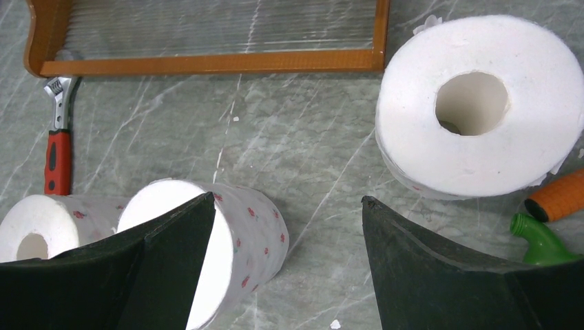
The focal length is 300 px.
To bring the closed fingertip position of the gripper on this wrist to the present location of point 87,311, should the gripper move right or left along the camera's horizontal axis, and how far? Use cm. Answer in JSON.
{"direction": "left", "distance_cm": 3.9}

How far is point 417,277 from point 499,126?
13.4cm

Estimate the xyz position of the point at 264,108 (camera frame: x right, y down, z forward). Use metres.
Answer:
(-0.038, -0.063, 0.342)

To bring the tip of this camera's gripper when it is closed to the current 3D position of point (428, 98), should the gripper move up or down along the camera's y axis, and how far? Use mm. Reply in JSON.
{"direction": "up", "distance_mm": 58}

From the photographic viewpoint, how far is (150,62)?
1.216ft

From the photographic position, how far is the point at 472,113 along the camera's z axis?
0.21 metres

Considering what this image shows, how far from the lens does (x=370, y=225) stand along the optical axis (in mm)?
128

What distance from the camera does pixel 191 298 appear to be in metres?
0.12

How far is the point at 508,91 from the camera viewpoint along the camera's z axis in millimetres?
169

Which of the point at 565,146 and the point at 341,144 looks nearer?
the point at 565,146

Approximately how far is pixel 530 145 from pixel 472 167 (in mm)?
31

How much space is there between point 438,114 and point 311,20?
19.9 centimetres

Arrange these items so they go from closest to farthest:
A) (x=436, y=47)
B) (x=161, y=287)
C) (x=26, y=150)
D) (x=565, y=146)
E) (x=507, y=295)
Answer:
(x=507, y=295) < (x=161, y=287) < (x=565, y=146) < (x=436, y=47) < (x=26, y=150)

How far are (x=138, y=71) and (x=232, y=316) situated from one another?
0.32 metres

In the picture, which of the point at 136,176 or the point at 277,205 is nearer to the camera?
the point at 277,205

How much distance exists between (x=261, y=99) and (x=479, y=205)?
24.6 centimetres

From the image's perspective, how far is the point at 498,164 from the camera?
0.544 ft

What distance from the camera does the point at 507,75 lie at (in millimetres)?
170

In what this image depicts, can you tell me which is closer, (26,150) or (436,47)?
(436,47)

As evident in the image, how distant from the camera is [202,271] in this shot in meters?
0.21

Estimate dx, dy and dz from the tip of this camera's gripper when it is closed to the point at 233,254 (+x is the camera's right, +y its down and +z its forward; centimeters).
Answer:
(-3.9, 4.5, 6.0)

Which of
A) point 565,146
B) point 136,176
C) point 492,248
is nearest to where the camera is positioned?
point 565,146

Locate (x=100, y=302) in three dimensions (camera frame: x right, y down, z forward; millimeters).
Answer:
(-44, 31, 66)

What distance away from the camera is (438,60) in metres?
0.18

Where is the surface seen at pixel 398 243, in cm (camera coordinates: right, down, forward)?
(3.1, 2.5, 9.3)

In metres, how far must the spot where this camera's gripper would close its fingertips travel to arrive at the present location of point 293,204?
0.17

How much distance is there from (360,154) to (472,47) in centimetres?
14.6
